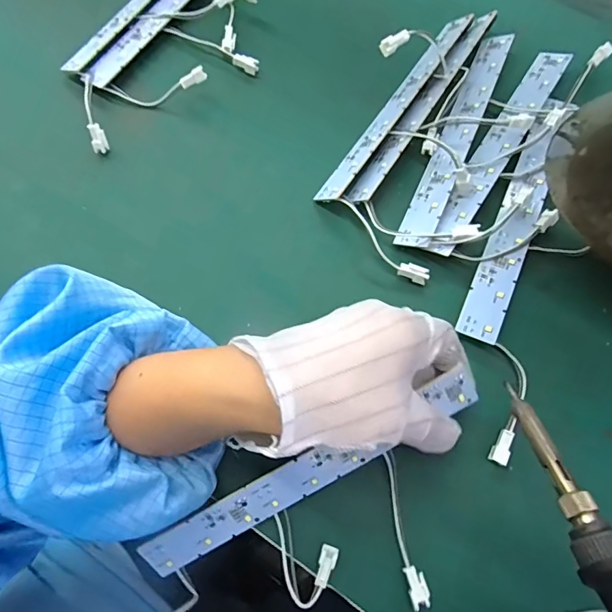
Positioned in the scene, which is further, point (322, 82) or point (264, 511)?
point (322, 82)

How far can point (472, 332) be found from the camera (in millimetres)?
279

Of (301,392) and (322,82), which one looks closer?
(301,392)

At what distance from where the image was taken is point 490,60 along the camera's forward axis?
0.35m

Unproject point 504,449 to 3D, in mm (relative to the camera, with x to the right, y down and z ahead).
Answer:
(112, 81, 260)

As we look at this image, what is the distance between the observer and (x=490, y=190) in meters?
0.31

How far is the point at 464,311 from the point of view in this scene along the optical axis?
28.5 centimetres

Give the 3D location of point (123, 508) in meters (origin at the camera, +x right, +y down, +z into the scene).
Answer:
(-0.082, 0.091, 0.206)

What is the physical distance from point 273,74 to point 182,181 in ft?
0.37

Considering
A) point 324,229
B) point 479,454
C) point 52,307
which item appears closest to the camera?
point 52,307

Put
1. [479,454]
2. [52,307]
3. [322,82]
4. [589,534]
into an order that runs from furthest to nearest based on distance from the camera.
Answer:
1. [322,82]
2. [479,454]
3. [52,307]
4. [589,534]

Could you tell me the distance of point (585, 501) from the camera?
0.599 feet

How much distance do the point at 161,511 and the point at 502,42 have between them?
1.275 ft

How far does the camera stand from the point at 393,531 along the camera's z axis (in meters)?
0.25

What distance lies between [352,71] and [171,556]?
1.154ft

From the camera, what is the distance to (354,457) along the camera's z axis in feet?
0.82

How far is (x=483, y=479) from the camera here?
263mm

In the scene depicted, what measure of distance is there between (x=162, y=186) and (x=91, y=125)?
62 millimetres

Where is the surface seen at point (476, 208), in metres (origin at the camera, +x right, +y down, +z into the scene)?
(0.112, -0.064, 0.303)

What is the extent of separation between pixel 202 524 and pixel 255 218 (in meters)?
0.20

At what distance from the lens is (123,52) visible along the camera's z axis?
0.35 meters

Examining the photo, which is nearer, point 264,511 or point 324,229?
point 264,511

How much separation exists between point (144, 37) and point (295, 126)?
13.9 cm
